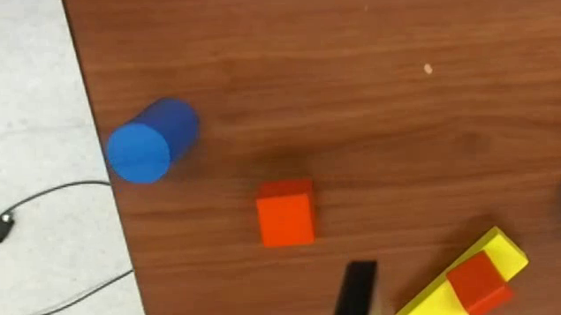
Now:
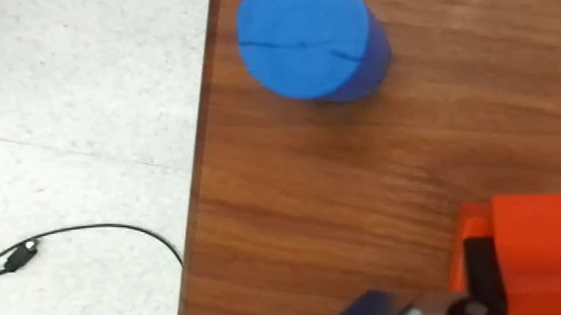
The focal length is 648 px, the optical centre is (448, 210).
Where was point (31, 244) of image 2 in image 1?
[7, 217]
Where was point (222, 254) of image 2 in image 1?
[145, 239]
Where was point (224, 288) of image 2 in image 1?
[154, 254]
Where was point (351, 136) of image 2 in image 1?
[192, 163]
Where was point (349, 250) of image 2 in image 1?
[212, 220]
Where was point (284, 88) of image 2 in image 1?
[140, 179]
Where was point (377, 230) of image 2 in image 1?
[223, 207]
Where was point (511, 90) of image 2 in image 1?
[268, 120]
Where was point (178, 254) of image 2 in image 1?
hidden
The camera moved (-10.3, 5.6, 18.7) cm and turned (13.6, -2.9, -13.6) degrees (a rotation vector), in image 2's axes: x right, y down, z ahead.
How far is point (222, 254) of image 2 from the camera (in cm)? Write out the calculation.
In image 1: (145, 239)
Lens distortion: small
With the camera's turn undone = (145, 239) rotated by (-13.6, 2.9, 13.6) degrees = (160, 324)
Shift in y = 324 - 254 = 70 px
Pixels from centre = 324 - 210 = 114 px
Depth = (focal length * move down - pixels from centre * move ahead) / shift = (648 * 5.6 - 114 * 18.7) / 70 = (3628.8 - 2131.8) / 70 = 1497 / 70 = 21.4 cm
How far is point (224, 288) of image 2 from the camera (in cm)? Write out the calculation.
In image 1: (154, 254)
Lens distortion: small
With the camera's turn undone = (154, 254) rotated by (-13.6, 2.9, 13.6) degrees = (163, 341)
Shift in x = 163 - 224 = -61 px
Pixels from centre = 163 - 448 = -285 px
Depth = (focal length * move right - pixels from centre * move ahead) / shift = (648 * (-10.3) - (-285) * 18.7) / (-61) = (-6674.4 - (-5329.5)) / (-61) = -1344.9 / (-61) = 22.0 cm
